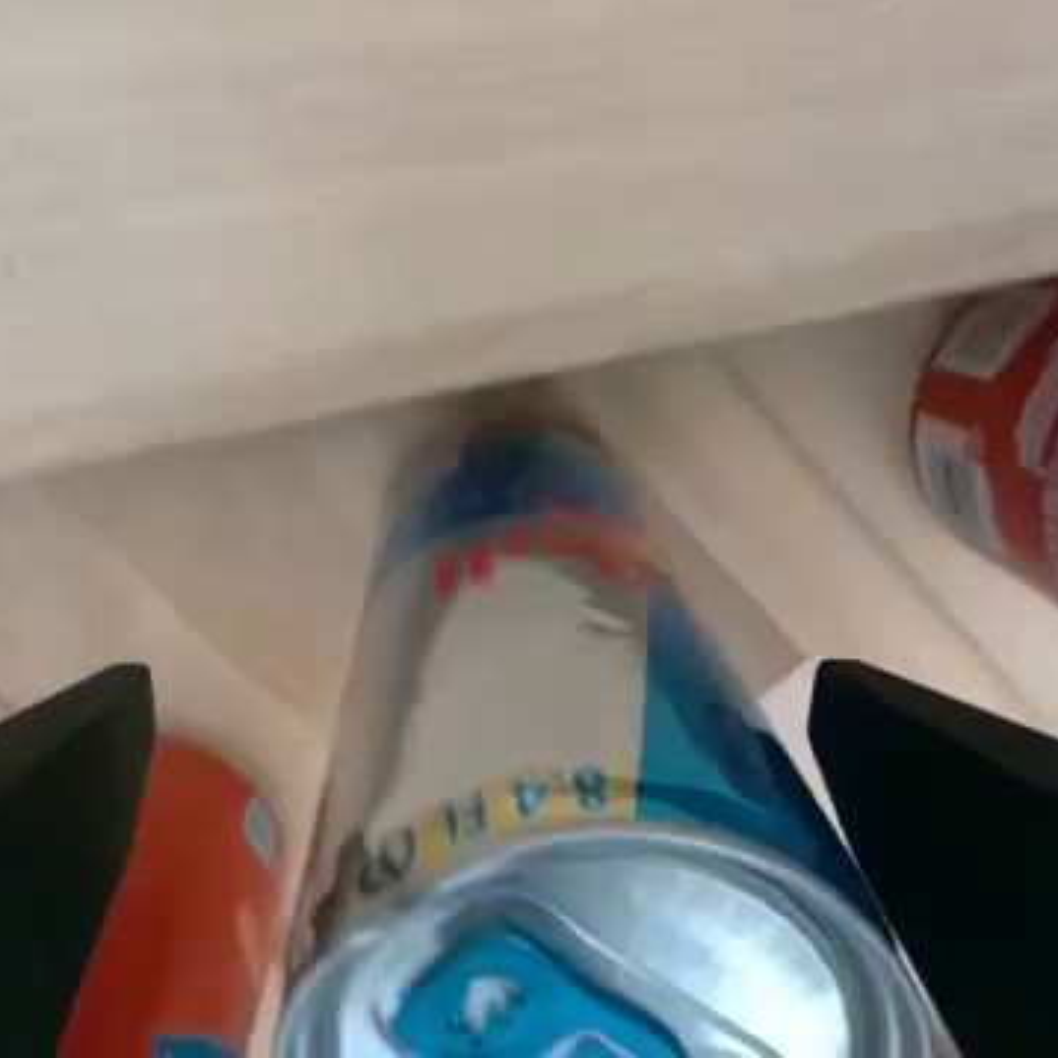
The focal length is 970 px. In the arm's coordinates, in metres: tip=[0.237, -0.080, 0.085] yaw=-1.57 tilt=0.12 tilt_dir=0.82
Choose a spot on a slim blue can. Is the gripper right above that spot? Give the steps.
Slim blue can: pixel (542, 793)
Going straight down, the gripper lands at: (494, 694)
Error right in the picture ≈ 0.004 m
Error up in the picture ≈ 0.007 m (as if seen from straight overhead; perspective puts the point's pixel below the landing spot)
Picture right, in the arm's axes = (cos(yaw), sin(yaw)) = (cos(-1.57), sin(-1.57)) = (0.001, -1.000)
Picture up, in the arm's axes = (-sin(yaw), cos(yaw)) = (1.000, 0.001)
Move = error right * picture right + error up * picture up = 0.004 * (0.001, -1.000) + 0.007 * (1.000, 0.001) = (0.007, -0.004) m
New position = tip + move = (0.237, -0.080) + (0.007, -0.004) = (0.244, -0.084) m
Distance to move = sqrt(0.007^2 + (-0.004)^2) = 0.008 m
Lined up (within 0.02 m)? 0.008 < 0.02, so yes
